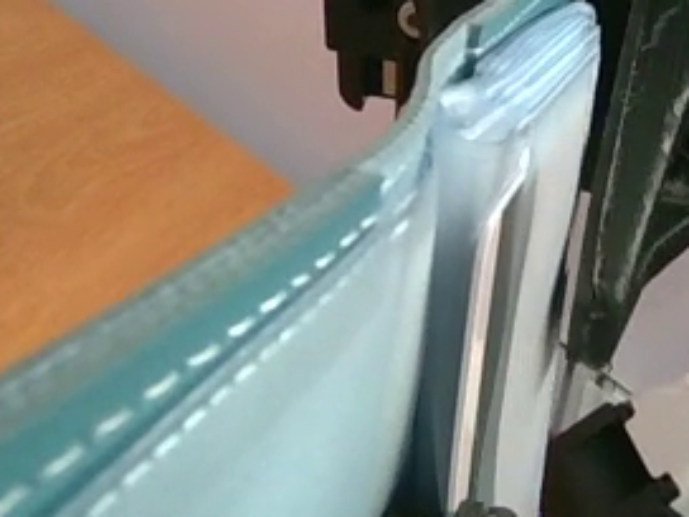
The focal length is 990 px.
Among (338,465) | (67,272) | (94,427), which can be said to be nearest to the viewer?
(94,427)

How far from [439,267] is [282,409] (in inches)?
1.04

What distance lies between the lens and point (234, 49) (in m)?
0.808

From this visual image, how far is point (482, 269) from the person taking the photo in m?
0.094

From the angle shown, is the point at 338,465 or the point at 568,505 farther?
the point at 568,505

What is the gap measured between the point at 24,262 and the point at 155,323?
549 millimetres

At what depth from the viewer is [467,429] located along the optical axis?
0.320 ft

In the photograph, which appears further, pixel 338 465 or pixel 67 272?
pixel 67 272

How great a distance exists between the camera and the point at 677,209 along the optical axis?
0.169 meters

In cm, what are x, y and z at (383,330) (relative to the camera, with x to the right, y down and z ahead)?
(0.4, 0.6, 8.5)

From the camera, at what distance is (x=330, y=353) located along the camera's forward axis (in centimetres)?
7.7

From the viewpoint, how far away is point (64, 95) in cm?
72.7

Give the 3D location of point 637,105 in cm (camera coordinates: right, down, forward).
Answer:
(4.0, -2.1, 13.2)

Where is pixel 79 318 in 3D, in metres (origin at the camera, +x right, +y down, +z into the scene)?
(-0.148, 0.033, 0.578)

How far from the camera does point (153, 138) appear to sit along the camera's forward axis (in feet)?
2.446

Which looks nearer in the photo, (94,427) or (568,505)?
(94,427)

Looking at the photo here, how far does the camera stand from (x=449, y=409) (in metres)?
0.095

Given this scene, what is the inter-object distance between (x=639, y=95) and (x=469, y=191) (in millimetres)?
53

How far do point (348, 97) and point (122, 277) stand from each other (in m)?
0.433

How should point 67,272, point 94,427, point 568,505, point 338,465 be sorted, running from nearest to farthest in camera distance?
point 94,427, point 338,465, point 568,505, point 67,272

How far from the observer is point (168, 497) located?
0.208ft

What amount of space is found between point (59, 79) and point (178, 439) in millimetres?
715
